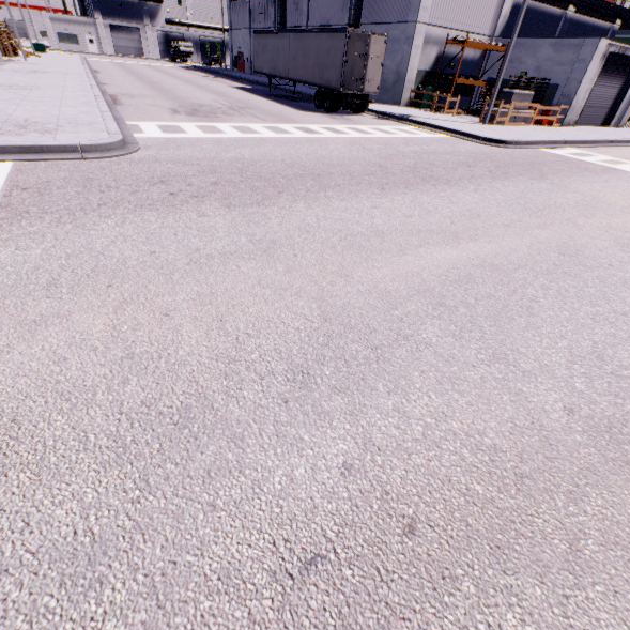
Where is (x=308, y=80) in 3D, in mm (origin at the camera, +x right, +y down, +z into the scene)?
(-413, -15282, 22402)

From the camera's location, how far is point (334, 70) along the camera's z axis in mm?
19685

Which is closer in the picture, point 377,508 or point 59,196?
point 377,508

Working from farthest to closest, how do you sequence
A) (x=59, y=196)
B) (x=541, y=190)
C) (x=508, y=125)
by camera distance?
(x=508, y=125)
(x=541, y=190)
(x=59, y=196)

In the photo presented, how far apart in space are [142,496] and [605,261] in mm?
7795

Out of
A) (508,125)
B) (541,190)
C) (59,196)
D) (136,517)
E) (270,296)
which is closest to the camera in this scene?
(136,517)

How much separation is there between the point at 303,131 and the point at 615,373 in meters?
14.5

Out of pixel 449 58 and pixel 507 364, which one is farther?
pixel 449 58

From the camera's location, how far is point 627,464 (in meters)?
2.80

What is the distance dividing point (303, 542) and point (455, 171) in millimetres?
11628

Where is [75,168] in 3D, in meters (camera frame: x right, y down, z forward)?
(-5.48, -3.35, 7.87)

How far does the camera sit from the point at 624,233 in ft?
24.6

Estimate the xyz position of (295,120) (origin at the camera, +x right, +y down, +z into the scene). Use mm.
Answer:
(-960, -9749, 17191)

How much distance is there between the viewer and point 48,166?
25.7 ft

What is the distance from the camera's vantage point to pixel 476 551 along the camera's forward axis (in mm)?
2187

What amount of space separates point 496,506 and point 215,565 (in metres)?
1.93

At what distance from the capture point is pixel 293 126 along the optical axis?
15.5m

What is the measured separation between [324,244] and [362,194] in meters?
3.13

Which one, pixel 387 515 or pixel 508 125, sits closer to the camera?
pixel 387 515

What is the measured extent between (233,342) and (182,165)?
717 cm

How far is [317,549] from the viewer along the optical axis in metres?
2.12

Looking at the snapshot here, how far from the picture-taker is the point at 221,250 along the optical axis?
5.23 meters

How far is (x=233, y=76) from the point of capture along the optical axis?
137ft
